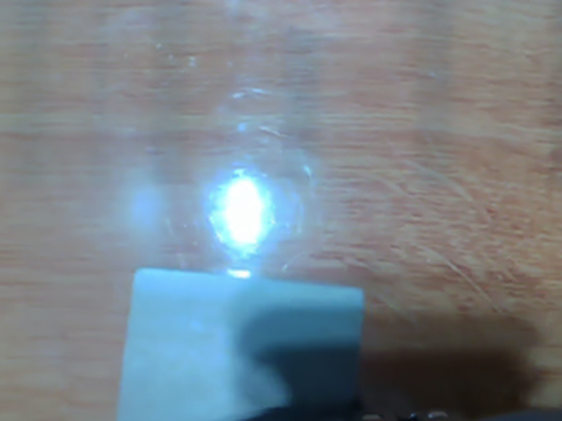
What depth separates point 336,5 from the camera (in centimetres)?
26.2

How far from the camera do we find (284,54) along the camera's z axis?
0.853 feet

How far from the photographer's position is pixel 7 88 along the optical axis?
0.256 m

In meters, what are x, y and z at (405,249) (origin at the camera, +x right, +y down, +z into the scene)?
(0.042, 0.013, 0.256)

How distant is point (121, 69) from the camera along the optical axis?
25.8 cm

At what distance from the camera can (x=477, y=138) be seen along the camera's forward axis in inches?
10.25

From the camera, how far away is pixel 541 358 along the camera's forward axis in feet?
0.837

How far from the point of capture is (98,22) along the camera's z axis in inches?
10.18

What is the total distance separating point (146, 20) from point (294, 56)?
0.052 metres

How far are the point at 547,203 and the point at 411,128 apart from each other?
52mm

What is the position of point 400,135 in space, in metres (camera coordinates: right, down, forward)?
(0.040, -0.025, 0.259)

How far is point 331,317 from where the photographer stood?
0.829 feet

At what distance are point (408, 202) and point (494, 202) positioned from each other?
0.029 metres

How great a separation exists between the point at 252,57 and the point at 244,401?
0.376 feet

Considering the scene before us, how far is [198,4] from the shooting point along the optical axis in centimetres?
26.0

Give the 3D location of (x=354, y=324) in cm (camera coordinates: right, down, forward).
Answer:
(2.5, 3.8, 25.3)

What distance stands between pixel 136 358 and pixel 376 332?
8.1cm
